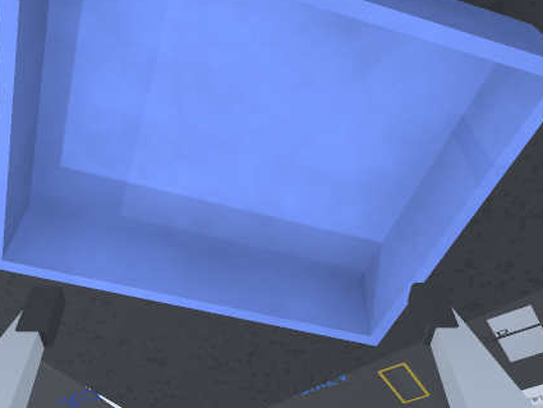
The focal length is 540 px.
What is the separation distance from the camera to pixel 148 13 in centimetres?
21.1

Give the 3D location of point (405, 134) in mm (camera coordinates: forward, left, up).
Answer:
(254, -62, 32)

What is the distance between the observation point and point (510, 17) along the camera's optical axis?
223 millimetres

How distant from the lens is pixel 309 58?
0.227 m

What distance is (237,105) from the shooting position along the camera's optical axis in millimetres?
240

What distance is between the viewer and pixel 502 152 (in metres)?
0.216

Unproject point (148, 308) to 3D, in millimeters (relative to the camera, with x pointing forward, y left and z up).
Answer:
(332, 75, -63)

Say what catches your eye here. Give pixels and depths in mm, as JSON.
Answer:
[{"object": "tray", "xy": [239, 114], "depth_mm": 243}]

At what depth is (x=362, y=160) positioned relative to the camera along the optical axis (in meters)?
0.263

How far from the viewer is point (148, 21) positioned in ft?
0.700

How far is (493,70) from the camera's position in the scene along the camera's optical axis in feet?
0.763
